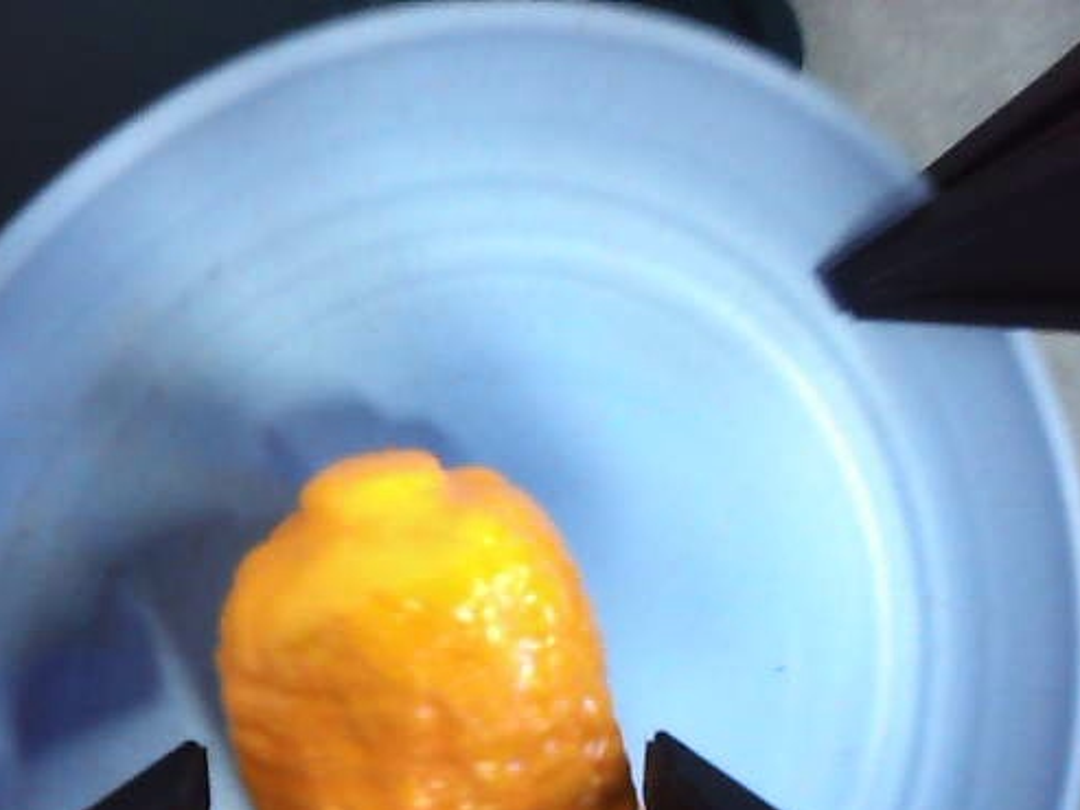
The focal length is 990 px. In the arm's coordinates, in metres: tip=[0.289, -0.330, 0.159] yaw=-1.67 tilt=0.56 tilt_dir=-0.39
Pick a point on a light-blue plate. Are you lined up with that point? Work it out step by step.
Light-blue plate: at (748, 436)
Where the gripper would land: (438, 765)
Gap right in the image ≈ 0.069 m
Gap up in the image ≈ 0.057 m
Image right, in the arm's axes = (cos(yaw), sin(yaw)) = (cos(-1.67), sin(-1.67)) = (-0.099, -0.995)
Image up, in the arm's axes = (-sin(yaw), cos(yaw)) = (0.995, -0.099)
Move = gap right × image right + gap up × image up = 0.069 × (-0.099, -0.995) + 0.057 × (0.995, -0.099) = (0.050, -0.074) m
Goal = tip + move = (0.289, -0.330) + (0.050, -0.074) = (0.339, -0.404) m
Length of the move = √(0.050² + (-0.074)²) = 0.089 m
Lined up (within 0.02 m)? 0.089 ≥ 0.02, so no
